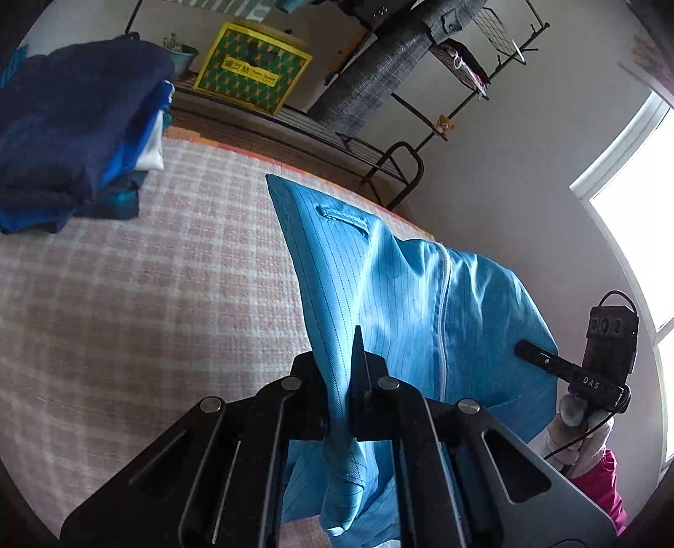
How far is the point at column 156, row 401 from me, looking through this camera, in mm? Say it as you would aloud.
One hundred seventy-six millimetres

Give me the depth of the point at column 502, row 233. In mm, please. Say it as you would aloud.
One thousand one hundred eight millimetres

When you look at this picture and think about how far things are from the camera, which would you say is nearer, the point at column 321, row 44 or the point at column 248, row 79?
The point at column 248, row 79

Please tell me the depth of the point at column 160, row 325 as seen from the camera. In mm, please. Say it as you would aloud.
Two hundred twenty-two millimetres

